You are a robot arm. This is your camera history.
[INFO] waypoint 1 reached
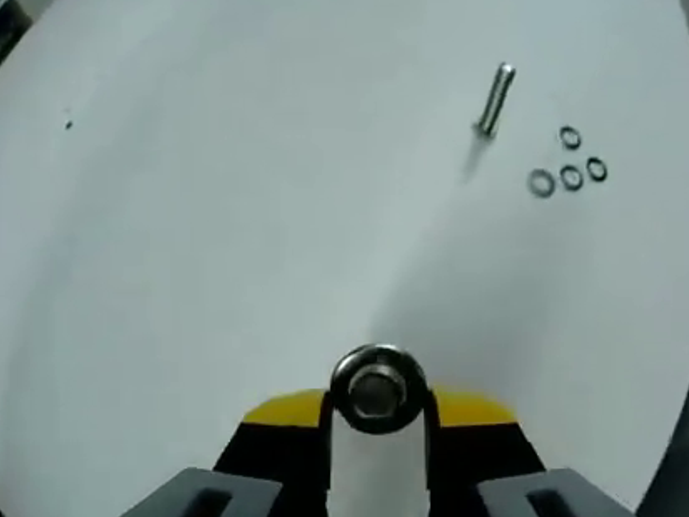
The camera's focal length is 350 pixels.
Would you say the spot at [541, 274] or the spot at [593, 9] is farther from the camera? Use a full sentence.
Checking the spot at [541, 274] against the spot at [593, 9], the farther from the camera turns out to be the spot at [593, 9].
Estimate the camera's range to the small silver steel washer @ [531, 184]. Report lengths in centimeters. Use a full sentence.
Measured from the camera, the small silver steel washer @ [531, 184] is 19.7 centimetres away.
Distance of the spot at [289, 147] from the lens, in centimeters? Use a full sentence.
Looking through the camera, the spot at [289, 147] is about 22.5 centimetres away.
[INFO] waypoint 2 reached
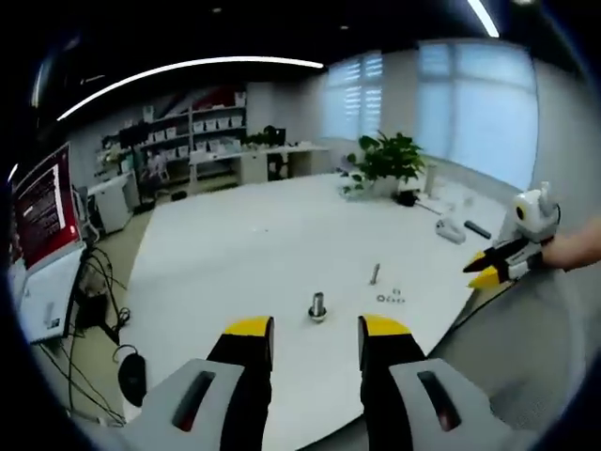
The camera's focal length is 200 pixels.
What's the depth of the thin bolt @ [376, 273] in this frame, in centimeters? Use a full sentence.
The thin bolt @ [376, 273] appears at a camera distance of 44.1 centimetres.
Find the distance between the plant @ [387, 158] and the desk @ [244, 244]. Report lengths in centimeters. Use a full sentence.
A straight line from the plant @ [387, 158] to the desk @ [244, 244] would be 75.4 centimetres long.
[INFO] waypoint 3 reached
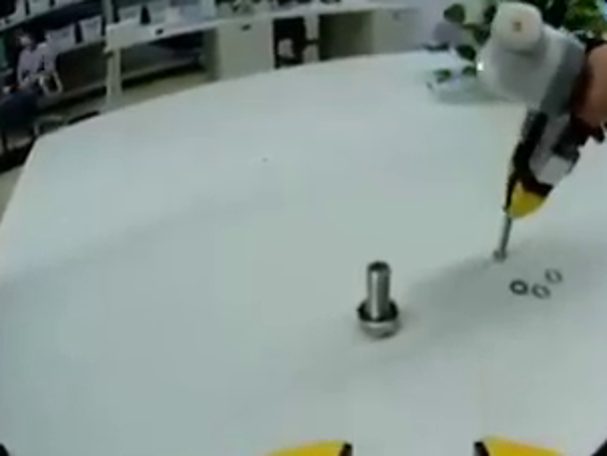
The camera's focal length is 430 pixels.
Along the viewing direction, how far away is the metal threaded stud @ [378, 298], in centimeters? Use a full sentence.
The camera's distance to the metal threaded stud @ [378, 298] comes out to 34.4 centimetres.
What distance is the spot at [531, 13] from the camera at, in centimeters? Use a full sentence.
The spot at [531, 13] has a depth from the camera of 24.5 centimetres.
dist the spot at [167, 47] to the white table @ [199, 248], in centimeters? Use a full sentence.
distance from the spot at [167, 47] to the white table @ [199, 248] is roughly 502.9 centimetres
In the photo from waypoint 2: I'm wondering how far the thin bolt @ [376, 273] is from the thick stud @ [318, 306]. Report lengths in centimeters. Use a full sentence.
A straight line from the thick stud @ [318, 306] to the thin bolt @ [376, 273] would be 16.9 centimetres long.
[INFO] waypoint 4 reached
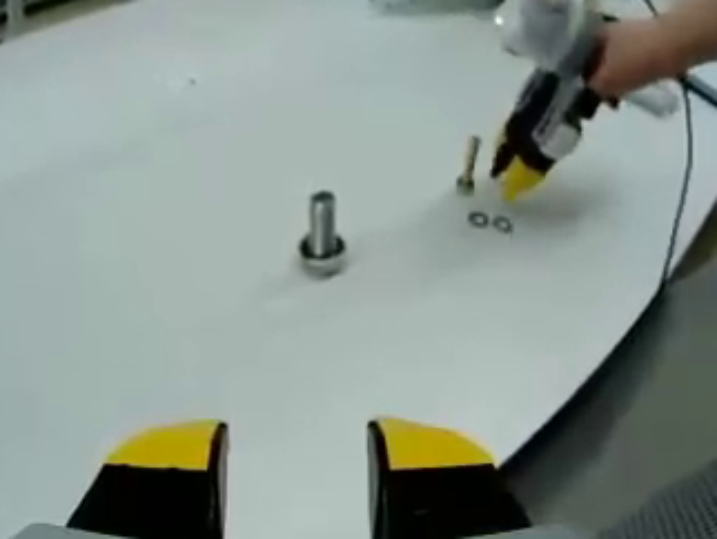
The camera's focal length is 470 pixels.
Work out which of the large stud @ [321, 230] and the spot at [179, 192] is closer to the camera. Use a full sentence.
Depth-wise, of the large stud @ [321, 230] and the spot at [179, 192], the nearer is the large stud @ [321, 230].
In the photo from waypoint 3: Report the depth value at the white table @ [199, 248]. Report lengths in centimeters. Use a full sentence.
The z-distance from the camera to the white table @ [199, 248] is 49.9 centimetres.
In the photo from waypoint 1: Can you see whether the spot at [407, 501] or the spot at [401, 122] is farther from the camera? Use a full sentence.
For the spot at [407, 501] versus the spot at [401, 122], the deeper object is the spot at [401, 122].
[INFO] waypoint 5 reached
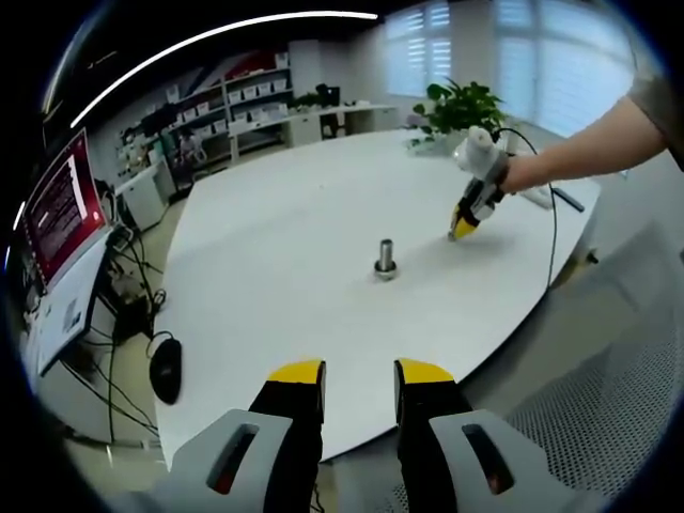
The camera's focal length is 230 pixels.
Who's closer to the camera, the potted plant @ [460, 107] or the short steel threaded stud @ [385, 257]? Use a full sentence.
Comparing how far the potted plant @ [460, 107] and the short steel threaded stud @ [385, 257] are from the camera, the nearer is the short steel threaded stud.
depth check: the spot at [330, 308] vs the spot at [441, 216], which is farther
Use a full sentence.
Ranking the spot at [330, 308] and the spot at [441, 216] by depth, the farther comes out as the spot at [441, 216].
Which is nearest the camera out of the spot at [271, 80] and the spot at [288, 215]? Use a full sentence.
Comparing how far the spot at [271, 80] and the spot at [288, 215] are from the camera, the nearer is the spot at [288, 215].
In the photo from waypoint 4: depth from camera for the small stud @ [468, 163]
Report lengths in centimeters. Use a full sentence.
Looking through the camera, the small stud @ [468, 163] is about 44.1 centimetres away.
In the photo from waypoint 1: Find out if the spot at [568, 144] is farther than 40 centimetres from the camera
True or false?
False
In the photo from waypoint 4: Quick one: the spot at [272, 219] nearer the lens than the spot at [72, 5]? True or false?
True
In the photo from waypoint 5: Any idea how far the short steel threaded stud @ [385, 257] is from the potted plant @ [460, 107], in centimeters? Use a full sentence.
The short steel threaded stud @ [385, 257] and the potted plant @ [460, 107] are 81.1 centimetres apart.
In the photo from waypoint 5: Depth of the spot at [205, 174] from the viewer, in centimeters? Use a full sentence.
The range from the camera to the spot at [205, 174] is 333.2 centimetres.
